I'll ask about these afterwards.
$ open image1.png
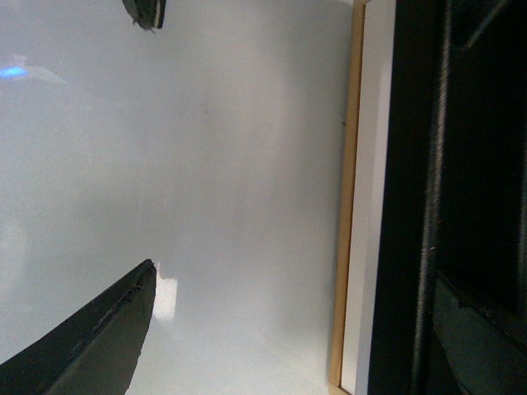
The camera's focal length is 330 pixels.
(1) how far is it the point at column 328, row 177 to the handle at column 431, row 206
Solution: I'd say 7.6 inches.
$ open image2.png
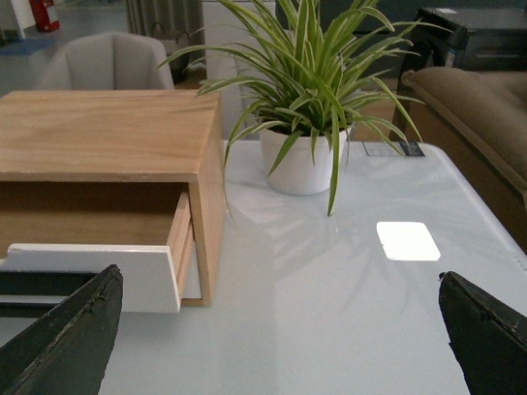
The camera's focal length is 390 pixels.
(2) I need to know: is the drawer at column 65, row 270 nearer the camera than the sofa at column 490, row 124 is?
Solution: yes
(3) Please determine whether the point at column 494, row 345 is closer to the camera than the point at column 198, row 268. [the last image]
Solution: yes
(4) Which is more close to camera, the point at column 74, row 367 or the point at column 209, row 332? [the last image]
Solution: I'd say the point at column 74, row 367.
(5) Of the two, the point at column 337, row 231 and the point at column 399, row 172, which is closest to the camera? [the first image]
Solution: I'd say the point at column 399, row 172.
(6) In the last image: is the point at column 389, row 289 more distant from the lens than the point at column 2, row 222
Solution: yes
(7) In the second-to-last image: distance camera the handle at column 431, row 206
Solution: Approximately 3.4 inches.
